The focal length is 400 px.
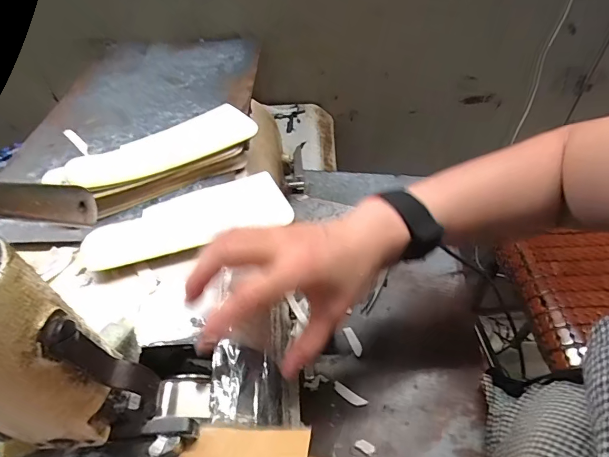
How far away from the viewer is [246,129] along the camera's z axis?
390 mm

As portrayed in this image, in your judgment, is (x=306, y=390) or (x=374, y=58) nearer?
(x=306, y=390)

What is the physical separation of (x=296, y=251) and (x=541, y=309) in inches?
22.19

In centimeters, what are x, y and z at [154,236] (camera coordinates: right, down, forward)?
(-12.9, 0.7, 34.1)

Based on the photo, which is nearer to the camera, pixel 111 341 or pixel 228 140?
pixel 111 341

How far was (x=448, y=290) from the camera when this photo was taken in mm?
459

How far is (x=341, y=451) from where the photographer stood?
0.360 meters

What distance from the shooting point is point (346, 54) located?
0.656 meters

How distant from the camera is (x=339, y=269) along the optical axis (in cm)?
27.2

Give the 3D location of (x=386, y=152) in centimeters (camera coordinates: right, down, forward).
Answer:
(18.1, -16.8, 87.6)

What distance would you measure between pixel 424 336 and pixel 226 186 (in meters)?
0.267

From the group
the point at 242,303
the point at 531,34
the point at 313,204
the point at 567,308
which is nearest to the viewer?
the point at 242,303

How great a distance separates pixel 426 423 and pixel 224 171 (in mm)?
308

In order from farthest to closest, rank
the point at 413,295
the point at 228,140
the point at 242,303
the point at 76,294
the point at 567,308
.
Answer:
the point at 567,308
the point at 413,295
the point at 228,140
the point at 76,294
the point at 242,303

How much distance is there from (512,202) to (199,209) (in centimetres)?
26.7

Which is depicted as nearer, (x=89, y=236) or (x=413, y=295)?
(x=89, y=236)

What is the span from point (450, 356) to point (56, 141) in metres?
0.498

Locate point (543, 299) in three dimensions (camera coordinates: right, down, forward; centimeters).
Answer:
(39.3, 11.7, 65.3)

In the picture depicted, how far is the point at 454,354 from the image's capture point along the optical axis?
428 mm

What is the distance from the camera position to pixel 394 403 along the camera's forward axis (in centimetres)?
38.3

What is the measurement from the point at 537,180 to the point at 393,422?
0.252m

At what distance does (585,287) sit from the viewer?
65.4cm

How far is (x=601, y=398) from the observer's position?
0.193 meters
